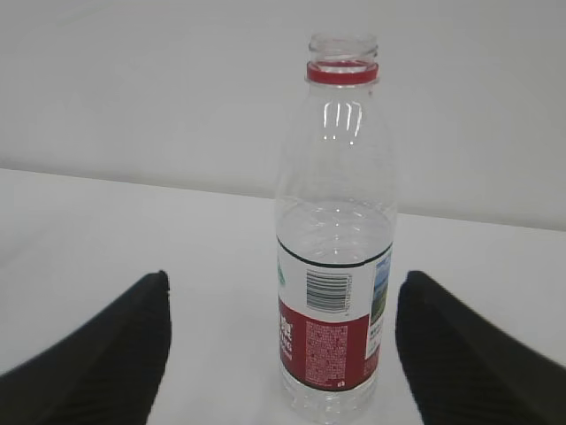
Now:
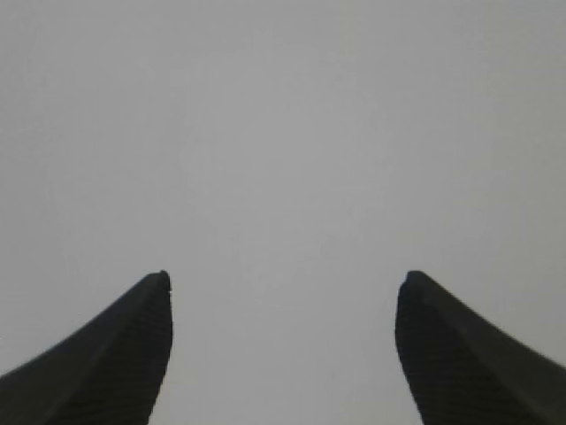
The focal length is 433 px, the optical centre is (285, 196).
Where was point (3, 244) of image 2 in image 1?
out of view
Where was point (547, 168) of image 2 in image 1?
out of view
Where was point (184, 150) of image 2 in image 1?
out of view
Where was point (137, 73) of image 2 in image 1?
out of view
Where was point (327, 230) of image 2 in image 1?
out of view
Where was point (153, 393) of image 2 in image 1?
on the gripper
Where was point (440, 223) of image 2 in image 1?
out of view
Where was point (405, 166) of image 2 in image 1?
out of view
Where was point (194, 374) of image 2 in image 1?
[230, 43]
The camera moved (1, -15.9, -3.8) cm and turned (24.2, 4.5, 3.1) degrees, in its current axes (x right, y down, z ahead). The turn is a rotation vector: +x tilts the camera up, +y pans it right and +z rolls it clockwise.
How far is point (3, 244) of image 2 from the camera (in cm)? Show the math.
In image 1: out of view, so can't triangulate
Depth by eye ≈ 50.0 cm
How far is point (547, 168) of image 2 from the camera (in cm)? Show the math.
In image 1: out of view, so can't triangulate
Depth by eye ≈ 43.3 cm
